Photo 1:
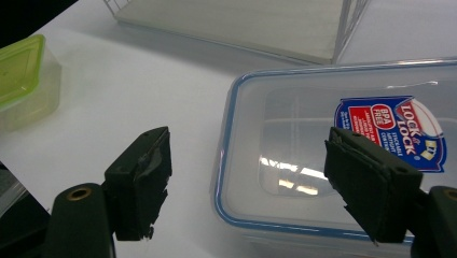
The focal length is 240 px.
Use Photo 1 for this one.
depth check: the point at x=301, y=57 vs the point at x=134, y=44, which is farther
point at x=134, y=44
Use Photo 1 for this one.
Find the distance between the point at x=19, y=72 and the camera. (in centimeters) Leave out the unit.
32
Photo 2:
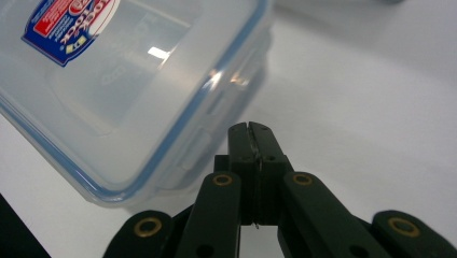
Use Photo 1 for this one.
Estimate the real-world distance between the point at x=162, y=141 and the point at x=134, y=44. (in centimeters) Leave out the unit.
35
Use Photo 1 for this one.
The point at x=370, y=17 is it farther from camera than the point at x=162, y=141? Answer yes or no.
Yes.
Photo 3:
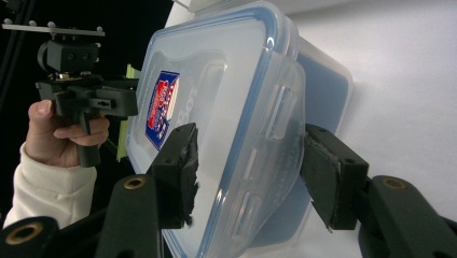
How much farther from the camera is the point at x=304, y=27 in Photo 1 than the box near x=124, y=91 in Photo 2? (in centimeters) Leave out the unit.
18
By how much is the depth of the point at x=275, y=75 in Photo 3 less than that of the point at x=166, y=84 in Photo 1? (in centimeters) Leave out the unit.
24
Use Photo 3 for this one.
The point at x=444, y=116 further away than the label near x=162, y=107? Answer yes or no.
No.
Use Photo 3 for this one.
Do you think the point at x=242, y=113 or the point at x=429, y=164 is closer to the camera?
point at x=242, y=113
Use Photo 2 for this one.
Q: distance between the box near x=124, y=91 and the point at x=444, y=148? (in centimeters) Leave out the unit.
17
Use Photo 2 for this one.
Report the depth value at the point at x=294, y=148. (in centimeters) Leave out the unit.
15
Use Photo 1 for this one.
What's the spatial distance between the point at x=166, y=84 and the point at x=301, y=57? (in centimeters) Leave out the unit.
17
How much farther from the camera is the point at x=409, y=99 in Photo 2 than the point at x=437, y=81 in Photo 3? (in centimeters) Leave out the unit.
4
